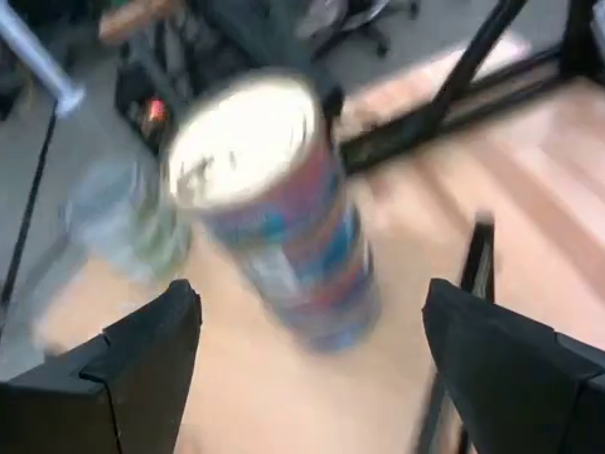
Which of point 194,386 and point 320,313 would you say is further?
point 194,386

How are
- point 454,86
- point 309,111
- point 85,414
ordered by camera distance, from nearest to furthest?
point 85,414, point 309,111, point 454,86

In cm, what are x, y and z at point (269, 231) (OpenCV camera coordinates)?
(-1.6, 0.2, 18.9)

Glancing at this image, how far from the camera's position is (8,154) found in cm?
301.8

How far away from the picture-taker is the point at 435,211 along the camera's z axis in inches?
20.26

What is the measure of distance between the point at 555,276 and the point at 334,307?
11.45 inches

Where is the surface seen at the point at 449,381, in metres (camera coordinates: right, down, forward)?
(0.034, 0.035, 0.095)

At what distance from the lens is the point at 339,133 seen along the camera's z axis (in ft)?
2.082

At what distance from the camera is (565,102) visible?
1.817ft

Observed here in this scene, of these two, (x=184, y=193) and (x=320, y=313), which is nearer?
(x=184, y=193)

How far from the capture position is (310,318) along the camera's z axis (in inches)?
9.77

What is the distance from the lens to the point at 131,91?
74.63 inches

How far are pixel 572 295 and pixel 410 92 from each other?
0.385 metres

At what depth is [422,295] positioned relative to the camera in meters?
0.294

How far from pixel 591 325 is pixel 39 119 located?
12.725ft

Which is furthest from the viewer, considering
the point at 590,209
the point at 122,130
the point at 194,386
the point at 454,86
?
the point at 122,130

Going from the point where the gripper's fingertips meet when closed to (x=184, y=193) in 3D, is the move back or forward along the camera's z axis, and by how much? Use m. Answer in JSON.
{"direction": "forward", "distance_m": 0.077}

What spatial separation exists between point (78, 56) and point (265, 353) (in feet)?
14.859

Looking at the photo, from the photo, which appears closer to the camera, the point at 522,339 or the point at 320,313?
the point at 522,339

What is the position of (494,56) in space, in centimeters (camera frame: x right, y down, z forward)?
(29.1, -26.0, 64.1)

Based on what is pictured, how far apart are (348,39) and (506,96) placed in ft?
6.744

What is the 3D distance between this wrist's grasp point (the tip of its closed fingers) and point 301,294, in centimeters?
12.0

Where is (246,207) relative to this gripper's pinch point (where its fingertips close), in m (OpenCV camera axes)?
(-0.027, -0.029, 0.066)

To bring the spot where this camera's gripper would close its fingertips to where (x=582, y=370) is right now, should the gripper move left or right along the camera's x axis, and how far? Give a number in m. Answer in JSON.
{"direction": "right", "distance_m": 0.039}

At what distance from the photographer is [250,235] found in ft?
0.617

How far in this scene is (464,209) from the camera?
0.503 metres

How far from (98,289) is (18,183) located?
9.436 ft
